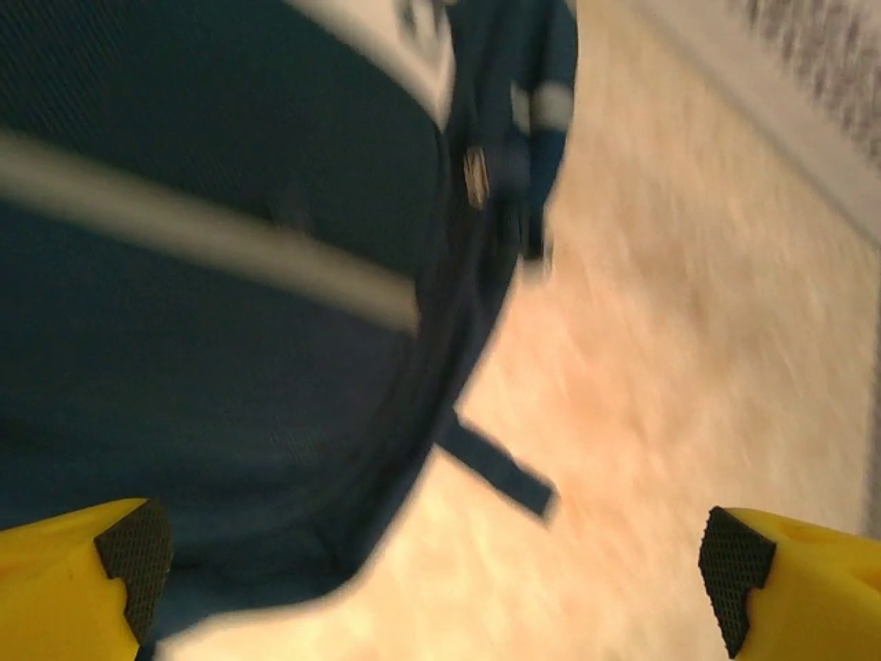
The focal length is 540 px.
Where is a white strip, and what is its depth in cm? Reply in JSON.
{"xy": [90, 196], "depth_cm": 15.9}
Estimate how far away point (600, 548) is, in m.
0.387
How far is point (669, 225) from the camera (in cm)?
46.3
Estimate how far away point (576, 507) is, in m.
0.379
